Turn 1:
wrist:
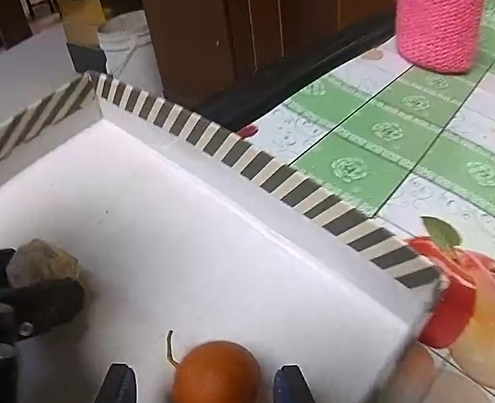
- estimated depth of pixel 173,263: 176 millimetres
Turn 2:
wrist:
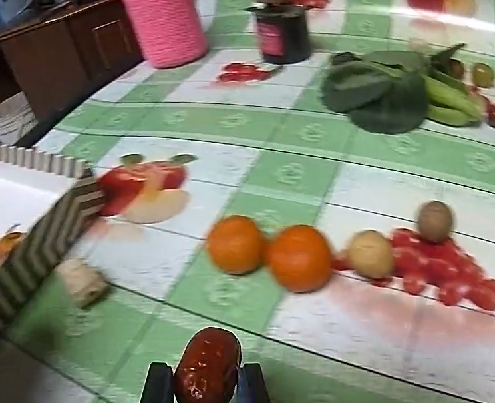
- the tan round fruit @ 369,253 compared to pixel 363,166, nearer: the tan round fruit @ 369,253
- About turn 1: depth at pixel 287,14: 1277 millimetres
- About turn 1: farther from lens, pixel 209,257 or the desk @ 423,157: the desk @ 423,157
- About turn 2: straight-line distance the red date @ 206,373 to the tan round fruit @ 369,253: 107 millimetres
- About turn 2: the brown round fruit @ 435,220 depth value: 196 millimetres
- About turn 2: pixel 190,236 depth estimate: 240 millimetres
